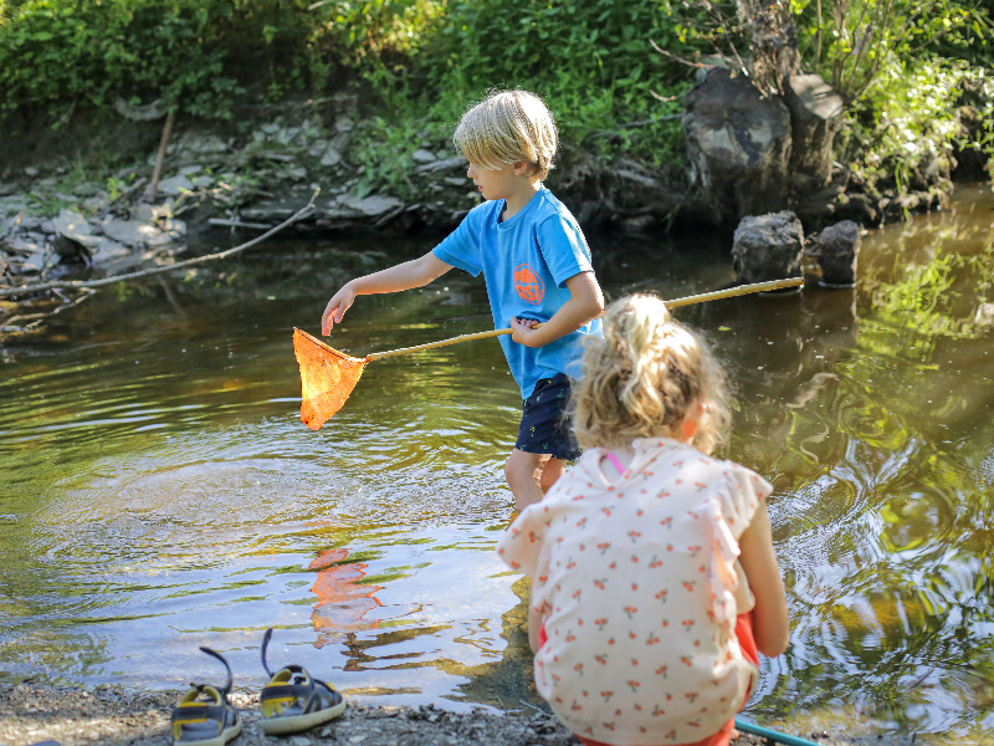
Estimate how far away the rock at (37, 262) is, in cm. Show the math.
Edge pixels: (20, 270), (49, 257)
Physical size ≈ 34.0 cm
Apparent size = √((49 - 20)² + (270 - 257)²) = 32 px
Focal length ≈ 920 px
Distance from the camera = focal length · physical size / apparent size = 920 · 34.0 / 32 = 977.5 cm
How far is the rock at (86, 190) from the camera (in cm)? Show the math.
Edge pixels: (72, 193), (100, 189)
Physical size ≈ 36.7 cm
Apparent size = √((100 - 72)² + (193 - 189)²) = 28 px
Distance from the camera = focal length · physical size / apparent size = 920 · 36.7 / 28 = 1205.9 cm
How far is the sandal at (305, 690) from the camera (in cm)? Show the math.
Edge pixels: (269, 627), (269, 734)
Physical size ≈ 24.1 cm
Apparent size = 734 - 627 = 107 px
Distance from the camera = focal length · physical size / apparent size = 920 · 24.1 / 107 = 207.2 cm
